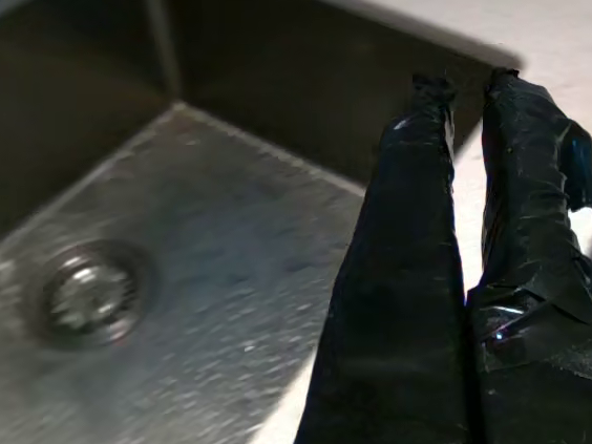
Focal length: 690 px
object width the round drain (centimetres): 10.1
